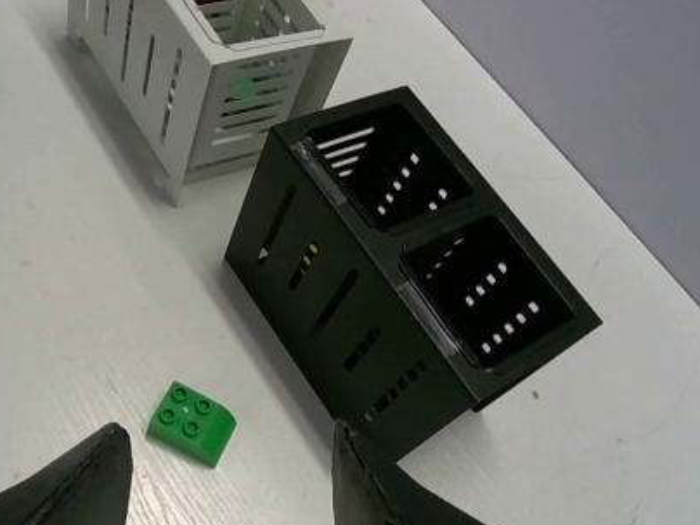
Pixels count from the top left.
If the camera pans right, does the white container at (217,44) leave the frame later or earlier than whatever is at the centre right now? earlier
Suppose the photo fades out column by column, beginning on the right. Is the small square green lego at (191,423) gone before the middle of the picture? no
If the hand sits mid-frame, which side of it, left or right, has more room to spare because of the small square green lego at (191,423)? right
